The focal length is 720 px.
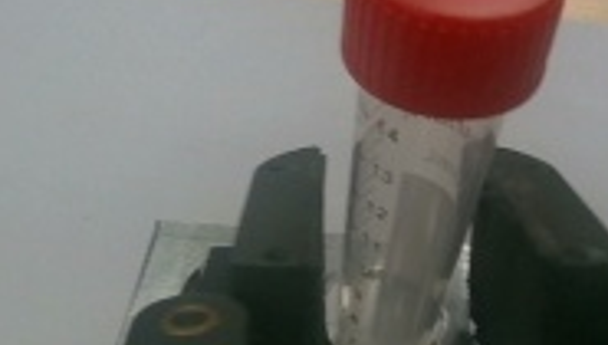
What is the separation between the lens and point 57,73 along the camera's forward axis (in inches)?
10.50

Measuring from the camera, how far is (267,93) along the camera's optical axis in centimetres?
25.3

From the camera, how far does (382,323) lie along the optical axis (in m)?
0.09

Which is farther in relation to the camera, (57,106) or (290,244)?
(57,106)

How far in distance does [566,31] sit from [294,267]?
224 millimetres

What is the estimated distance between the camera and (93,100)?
0.840 feet

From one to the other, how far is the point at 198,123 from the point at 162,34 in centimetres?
5.1

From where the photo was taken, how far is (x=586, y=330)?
7.4 centimetres

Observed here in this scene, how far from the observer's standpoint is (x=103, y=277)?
0.21m

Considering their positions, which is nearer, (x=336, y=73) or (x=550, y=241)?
(x=550, y=241)

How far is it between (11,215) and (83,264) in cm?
3.2

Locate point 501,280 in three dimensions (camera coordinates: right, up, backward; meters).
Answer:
(0.024, -0.013, -0.083)

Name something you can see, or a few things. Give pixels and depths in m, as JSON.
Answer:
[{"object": "red-capped tube", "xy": [425, 175], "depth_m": 0.070}]

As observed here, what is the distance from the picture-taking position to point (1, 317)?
201mm

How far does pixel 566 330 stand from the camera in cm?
7.3

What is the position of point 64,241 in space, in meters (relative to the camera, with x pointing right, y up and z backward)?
(-0.071, -0.021, -0.217)

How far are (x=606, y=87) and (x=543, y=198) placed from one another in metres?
0.18
